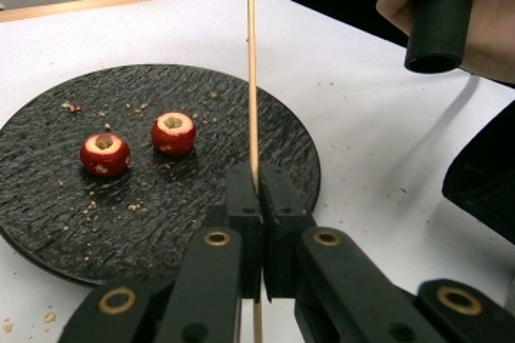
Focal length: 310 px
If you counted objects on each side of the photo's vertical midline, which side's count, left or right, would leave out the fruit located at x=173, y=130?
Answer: right
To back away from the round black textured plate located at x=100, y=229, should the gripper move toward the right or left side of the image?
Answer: right
